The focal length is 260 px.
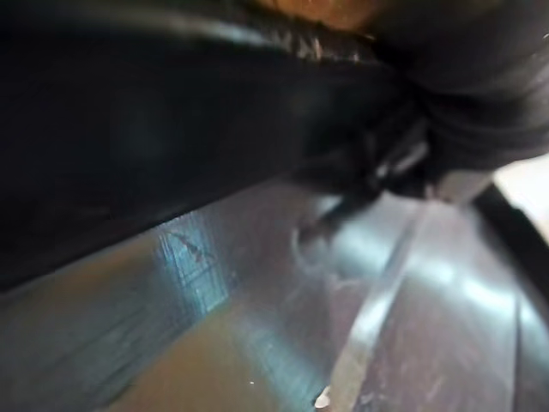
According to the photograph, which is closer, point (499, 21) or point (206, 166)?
point (499, 21)

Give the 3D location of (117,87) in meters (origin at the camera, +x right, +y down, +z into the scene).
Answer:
(-0.029, -0.022, 0.046)

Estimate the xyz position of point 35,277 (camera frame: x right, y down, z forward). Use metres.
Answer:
(-0.047, 0.012, 0.049)

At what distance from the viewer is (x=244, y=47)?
0.182ft

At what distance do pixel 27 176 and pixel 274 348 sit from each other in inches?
2.50

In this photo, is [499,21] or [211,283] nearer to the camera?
[499,21]

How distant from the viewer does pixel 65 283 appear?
5.1cm

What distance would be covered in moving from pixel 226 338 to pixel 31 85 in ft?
0.196

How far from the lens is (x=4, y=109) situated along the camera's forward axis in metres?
0.038

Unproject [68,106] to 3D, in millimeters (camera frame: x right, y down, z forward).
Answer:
(-36, -18, 43)

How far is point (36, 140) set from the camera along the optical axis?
4.2 cm

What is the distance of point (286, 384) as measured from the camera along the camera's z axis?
2.56 inches

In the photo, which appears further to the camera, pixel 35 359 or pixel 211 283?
pixel 211 283

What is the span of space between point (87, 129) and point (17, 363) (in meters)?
0.042

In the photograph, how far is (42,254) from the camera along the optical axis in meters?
0.050

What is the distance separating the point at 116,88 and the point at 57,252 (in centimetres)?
3.4

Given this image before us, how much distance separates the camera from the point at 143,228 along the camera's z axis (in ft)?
0.201

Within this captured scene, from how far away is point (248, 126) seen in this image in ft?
0.223

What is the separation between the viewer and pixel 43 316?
0.157ft

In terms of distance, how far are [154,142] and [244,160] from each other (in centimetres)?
2.5

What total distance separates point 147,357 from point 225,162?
0.156 feet
